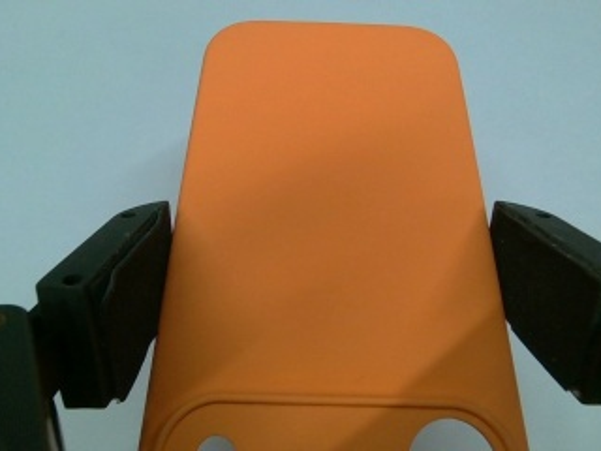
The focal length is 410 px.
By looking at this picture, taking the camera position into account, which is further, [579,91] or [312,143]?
[579,91]

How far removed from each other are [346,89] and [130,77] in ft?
0.483

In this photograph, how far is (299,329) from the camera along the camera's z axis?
3.16 inches

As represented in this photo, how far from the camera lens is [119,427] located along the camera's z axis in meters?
0.140

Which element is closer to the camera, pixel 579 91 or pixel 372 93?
pixel 372 93

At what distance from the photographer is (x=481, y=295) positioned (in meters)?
0.085

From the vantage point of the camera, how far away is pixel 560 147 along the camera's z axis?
18.9cm

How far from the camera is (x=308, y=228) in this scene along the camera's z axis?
89mm

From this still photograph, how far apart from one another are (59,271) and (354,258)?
55 millimetres

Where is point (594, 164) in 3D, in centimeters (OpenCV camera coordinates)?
(13.5, -2.8, 18.5)

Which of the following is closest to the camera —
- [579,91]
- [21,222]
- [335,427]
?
[335,427]

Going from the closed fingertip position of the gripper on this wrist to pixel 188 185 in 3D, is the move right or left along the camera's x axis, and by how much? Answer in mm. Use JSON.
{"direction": "left", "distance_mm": 37}

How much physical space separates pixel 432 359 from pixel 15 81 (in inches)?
9.23

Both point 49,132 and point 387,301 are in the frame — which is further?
point 49,132

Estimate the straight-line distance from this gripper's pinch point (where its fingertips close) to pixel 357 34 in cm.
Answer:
5.6

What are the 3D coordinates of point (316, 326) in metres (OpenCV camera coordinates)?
(0.003, 0.020, 0.081)

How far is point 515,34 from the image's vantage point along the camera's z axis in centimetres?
22.0

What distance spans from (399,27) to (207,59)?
5.5 cm

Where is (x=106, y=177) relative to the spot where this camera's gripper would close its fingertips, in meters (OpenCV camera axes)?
(-0.098, -0.023, 0.071)

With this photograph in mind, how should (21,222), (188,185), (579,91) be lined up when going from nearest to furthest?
1. (188,185)
2. (21,222)
3. (579,91)

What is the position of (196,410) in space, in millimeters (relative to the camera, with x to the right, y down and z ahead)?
(-19, 34, 74)

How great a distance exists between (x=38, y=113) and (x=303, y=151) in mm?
167

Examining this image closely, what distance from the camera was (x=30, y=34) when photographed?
0.220 meters

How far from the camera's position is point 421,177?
0.095 metres

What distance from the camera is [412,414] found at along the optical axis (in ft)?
0.246

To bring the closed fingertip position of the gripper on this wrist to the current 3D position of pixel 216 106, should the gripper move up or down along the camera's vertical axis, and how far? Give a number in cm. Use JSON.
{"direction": "up", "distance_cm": 3.2}

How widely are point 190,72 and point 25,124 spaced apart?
0.083 metres
